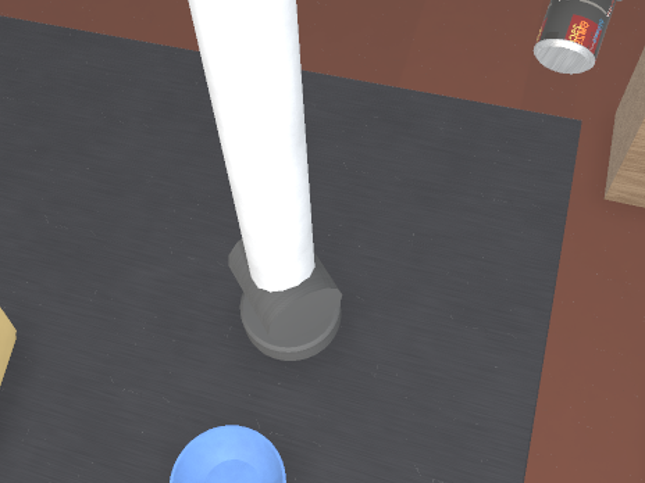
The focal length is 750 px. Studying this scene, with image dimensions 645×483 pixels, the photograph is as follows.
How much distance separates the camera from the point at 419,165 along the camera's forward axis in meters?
0.971

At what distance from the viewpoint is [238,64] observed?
1.541 feet

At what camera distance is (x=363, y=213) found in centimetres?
94.1

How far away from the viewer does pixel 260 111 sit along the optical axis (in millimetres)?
509

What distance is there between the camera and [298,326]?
31.01 inches

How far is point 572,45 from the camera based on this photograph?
63.0 cm

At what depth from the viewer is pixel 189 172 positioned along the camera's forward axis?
0.987m

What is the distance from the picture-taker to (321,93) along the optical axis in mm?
1040

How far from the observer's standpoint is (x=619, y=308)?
1.707 m
